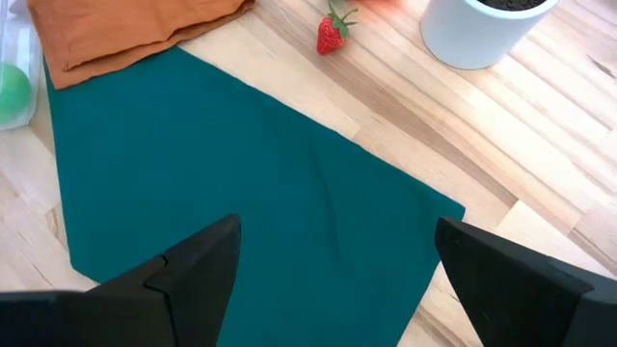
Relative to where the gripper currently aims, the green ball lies 288 mm left and 30 mm up.
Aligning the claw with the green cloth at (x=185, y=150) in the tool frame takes 128 mm left and 28 mm down.
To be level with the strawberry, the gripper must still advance 237 mm.
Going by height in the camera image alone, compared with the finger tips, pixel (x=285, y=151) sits higher.
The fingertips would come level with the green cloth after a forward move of 198 mm.
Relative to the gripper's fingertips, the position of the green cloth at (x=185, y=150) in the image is higher.
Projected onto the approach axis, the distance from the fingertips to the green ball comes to 211 mm.
